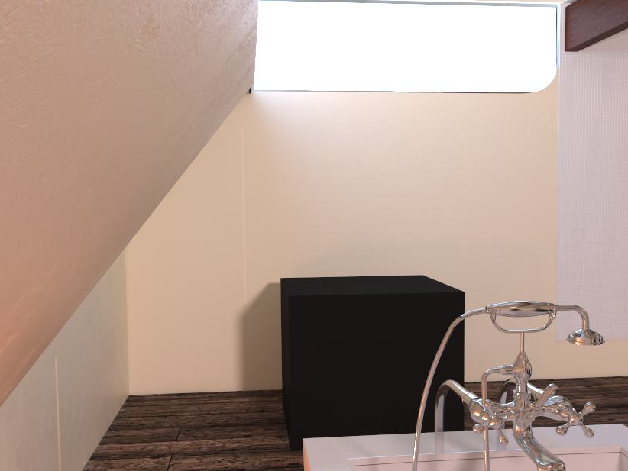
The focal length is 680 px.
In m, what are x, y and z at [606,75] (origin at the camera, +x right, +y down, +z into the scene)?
(1.95, -1.07, 4.51)

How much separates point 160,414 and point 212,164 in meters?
1.55

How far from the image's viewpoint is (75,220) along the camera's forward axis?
104cm

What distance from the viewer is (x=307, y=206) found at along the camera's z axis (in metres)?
4.35

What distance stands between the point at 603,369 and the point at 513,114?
1856 millimetres

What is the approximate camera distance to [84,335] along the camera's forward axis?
319 centimetres

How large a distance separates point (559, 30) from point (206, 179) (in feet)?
8.31

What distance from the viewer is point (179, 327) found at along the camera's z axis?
170 inches

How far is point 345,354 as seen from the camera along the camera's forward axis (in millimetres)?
3300

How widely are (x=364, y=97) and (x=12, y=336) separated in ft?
11.2

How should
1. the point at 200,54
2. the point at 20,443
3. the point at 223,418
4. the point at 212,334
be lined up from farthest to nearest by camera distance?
the point at 212,334
the point at 223,418
the point at 20,443
the point at 200,54

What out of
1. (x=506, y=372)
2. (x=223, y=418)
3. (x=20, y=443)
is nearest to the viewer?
(x=506, y=372)

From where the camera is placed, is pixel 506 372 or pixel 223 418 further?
pixel 223 418

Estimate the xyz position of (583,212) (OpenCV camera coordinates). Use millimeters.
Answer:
(1809, -154, 4529)

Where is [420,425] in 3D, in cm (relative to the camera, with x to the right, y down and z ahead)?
(21, 38, 133)

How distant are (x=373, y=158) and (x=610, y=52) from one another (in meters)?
1.75

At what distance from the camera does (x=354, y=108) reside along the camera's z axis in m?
4.36

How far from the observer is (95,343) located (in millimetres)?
3401

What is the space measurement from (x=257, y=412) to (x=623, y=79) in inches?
127

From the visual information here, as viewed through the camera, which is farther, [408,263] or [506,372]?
[408,263]

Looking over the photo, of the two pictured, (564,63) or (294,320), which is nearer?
(294,320)

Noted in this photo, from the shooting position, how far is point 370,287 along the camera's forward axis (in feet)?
11.6

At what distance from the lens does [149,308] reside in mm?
4292
